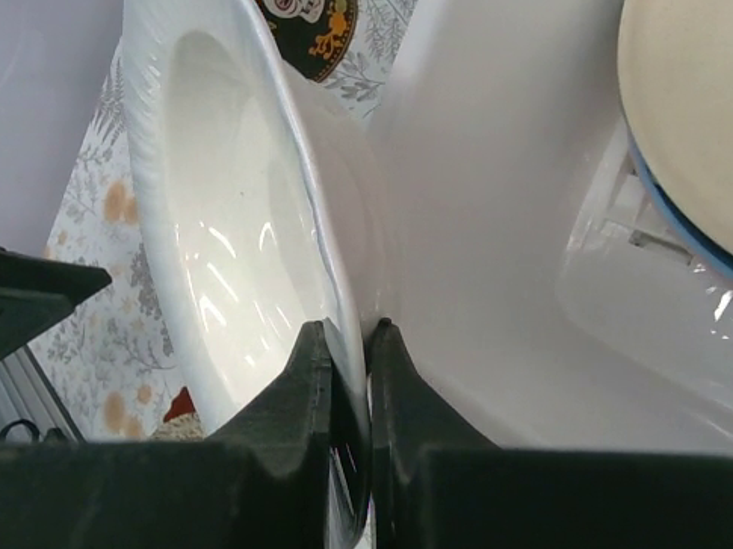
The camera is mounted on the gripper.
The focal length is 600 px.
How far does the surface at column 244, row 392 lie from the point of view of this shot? From the viewpoint of this photo, the surface at column 244, row 392 is 8.5 inches away.
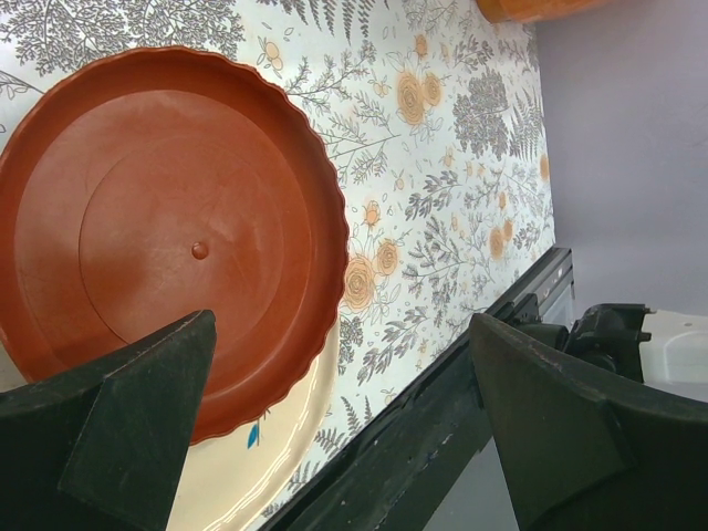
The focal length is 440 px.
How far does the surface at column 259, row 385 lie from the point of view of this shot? From the viewpoint of this photo, the surface at column 259, row 385 is 9.1 inches away.
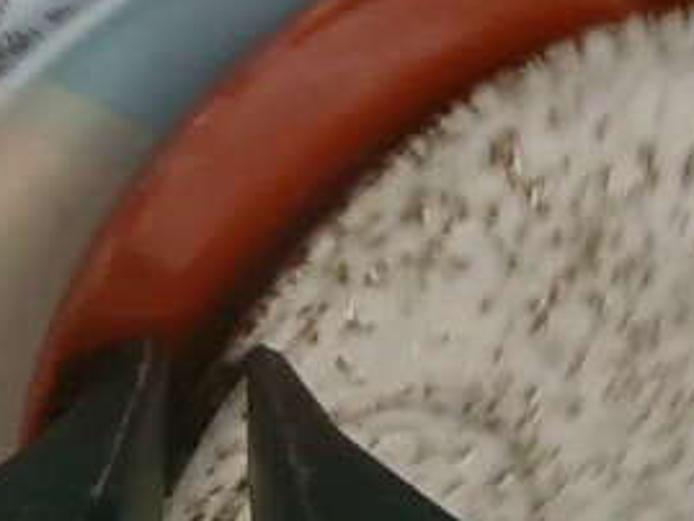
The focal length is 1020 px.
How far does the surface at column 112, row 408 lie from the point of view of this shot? From the viewpoint of this photo, the surface at column 112, row 408 is 4.4 inches away.
